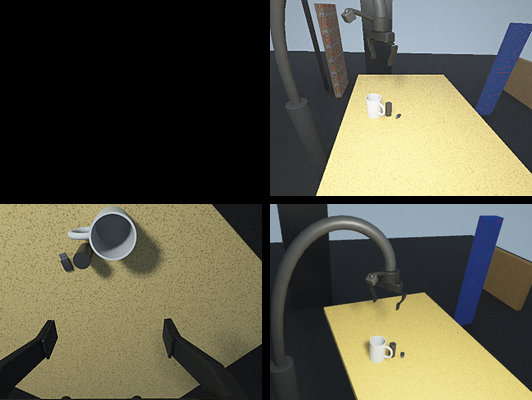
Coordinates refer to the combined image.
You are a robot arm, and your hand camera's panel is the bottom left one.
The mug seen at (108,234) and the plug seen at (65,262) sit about 9.6 centimeters from each other.
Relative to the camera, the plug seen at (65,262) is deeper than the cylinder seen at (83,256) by 6.0 centimeters.
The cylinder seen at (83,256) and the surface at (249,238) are 134.7 centimeters apart.
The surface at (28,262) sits 37.6 centimeters from the camera.
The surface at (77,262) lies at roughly 31.8 centimeters from the camera.
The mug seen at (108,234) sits 35.9 centimeters from the camera.
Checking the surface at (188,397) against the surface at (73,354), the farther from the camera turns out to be the surface at (188,397).
